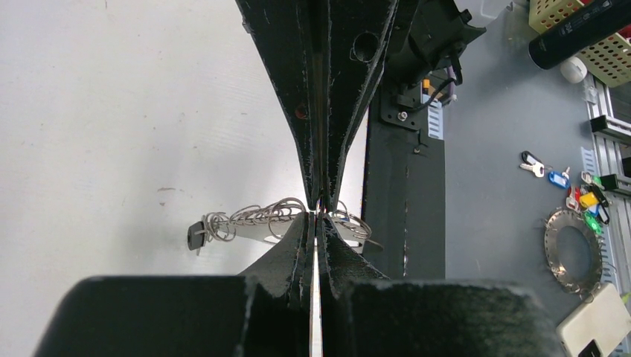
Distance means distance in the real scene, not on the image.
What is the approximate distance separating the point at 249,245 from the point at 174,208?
89 mm

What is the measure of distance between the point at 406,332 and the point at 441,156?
0.497 metres

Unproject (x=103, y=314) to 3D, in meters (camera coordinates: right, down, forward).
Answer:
(-0.021, 0.013, 0.031)

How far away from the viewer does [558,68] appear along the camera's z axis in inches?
26.07

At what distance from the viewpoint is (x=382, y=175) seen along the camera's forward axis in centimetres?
44.6

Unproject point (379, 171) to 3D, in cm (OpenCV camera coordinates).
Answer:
(8.2, -1.3, 44.6)

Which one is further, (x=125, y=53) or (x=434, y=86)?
(x=434, y=86)

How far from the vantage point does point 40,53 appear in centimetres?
33.5

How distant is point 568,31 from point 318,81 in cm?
69.0

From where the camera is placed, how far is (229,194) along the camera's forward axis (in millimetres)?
368

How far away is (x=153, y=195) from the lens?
1.115ft

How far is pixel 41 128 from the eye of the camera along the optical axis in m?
0.319

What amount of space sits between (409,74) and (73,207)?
0.443 meters

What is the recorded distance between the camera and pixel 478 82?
56.6 centimetres

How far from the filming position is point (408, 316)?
0.031m

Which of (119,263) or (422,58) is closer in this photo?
(119,263)

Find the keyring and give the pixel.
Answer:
(253, 227)

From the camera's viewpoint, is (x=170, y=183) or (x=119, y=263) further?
(x=170, y=183)
